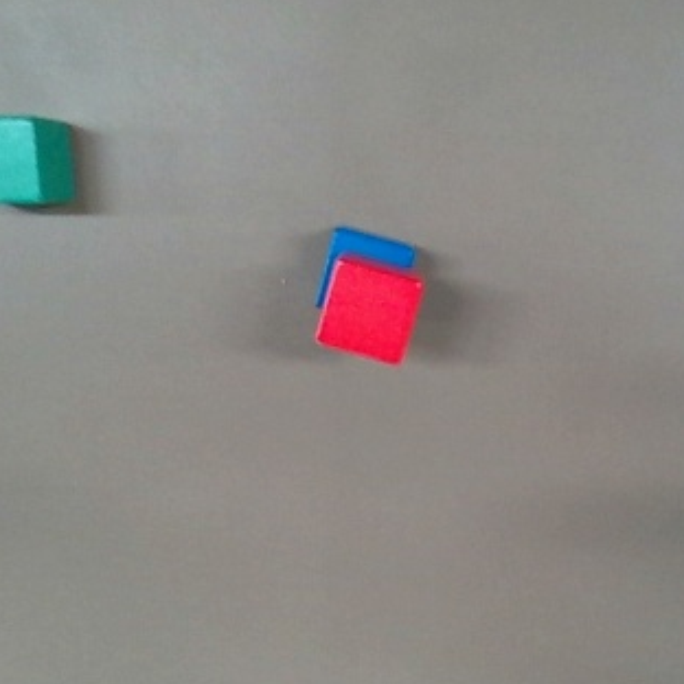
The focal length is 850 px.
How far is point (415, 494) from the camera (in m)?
0.594
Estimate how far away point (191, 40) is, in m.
0.522
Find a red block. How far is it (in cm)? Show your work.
Location: (371, 299)
Opposite edges: (357, 354), (382, 266)
Apparent span = √((382 − 357)² + (354 − 266)²) = 91 px
Real span ≈ 5.1 cm
Distance = focal length × real span ÷ apparent span = 850 × 5.1 ÷ 91 = 47.6 cm
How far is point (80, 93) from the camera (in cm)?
53.1
